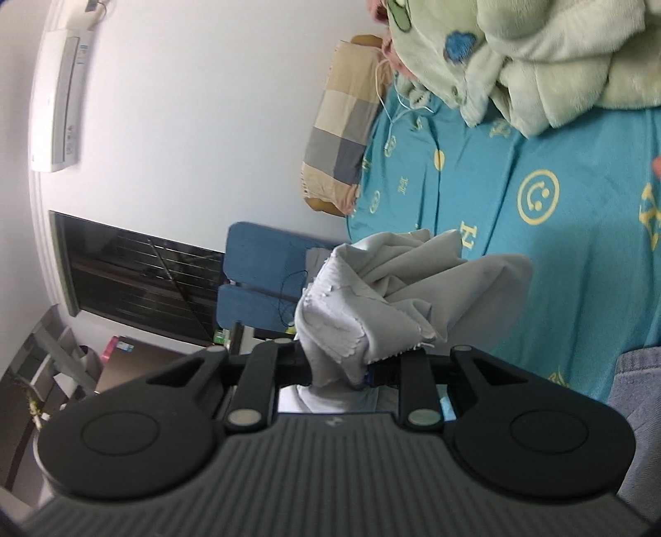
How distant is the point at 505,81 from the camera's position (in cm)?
30.8

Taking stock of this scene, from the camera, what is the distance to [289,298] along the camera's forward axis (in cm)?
169.9

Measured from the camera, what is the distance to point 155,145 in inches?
51.49

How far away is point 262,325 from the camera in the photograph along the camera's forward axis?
1715 millimetres

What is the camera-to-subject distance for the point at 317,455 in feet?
0.153

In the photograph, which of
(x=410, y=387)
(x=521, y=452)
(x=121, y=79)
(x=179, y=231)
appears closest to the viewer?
(x=521, y=452)

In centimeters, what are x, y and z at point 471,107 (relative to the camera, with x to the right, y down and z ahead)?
(22.2, -24.5, 42.7)

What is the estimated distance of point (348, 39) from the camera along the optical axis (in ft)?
3.713

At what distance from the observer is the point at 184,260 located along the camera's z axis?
5.736ft

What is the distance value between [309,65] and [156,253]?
4.616 ft

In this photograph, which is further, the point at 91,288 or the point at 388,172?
the point at 91,288

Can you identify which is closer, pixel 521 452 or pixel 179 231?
pixel 521 452

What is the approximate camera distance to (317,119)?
118.5 centimetres

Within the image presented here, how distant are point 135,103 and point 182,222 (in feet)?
2.357

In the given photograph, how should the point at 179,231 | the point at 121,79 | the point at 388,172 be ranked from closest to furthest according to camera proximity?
the point at 388,172 < the point at 121,79 < the point at 179,231

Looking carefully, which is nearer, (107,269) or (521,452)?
(521,452)

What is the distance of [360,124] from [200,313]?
1632 millimetres

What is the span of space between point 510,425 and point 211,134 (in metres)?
1.556

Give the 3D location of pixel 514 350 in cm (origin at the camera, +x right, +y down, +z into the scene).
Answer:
(21.2, 11.1, 30.8)

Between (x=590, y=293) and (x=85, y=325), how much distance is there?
9.716ft

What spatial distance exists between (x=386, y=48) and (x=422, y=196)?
36.5cm

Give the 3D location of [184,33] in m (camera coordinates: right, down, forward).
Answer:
(-0.720, -1.062, 1.038)

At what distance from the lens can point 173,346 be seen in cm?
206.6
